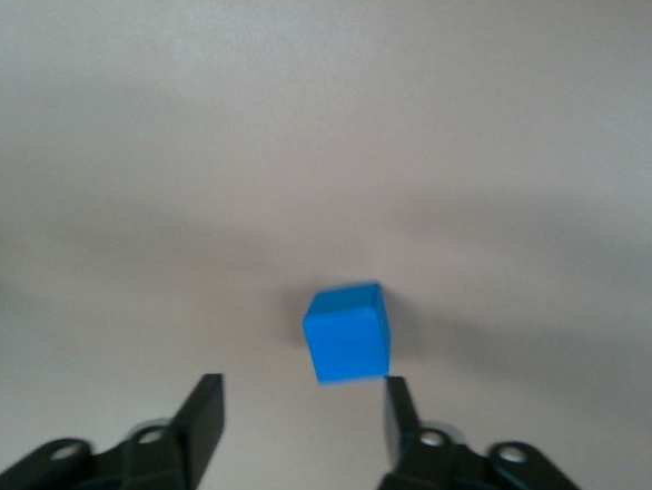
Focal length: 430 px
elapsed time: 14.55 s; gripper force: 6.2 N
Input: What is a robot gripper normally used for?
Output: Grasping and holding objects
Input: which one is more distant the spot at 531,186 or the spot at 15,467
Answer in a sentence.
Output: I think the spot at 531,186.
Input: What distance separates the blue block at 348,331 from the camera (cm)? Answer in a sentence.
Output: The depth is 24.9 centimetres.
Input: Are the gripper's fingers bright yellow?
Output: No, the gripper's fingers are black.
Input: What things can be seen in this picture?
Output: A small solid-coloured block on a plain pale surface, with two black gripper fingers at the bottom edge.
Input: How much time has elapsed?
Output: 14.55 s
Input: I wonder if the spot at 564,281 is further away from the camera than the spot at 66,242. (yes/no)
Output: No
Input: camera to the spot at 89,50 longer than camera to the spot at 110,479? (yes/no)
Output: Yes
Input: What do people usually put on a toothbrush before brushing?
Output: Toothpaste
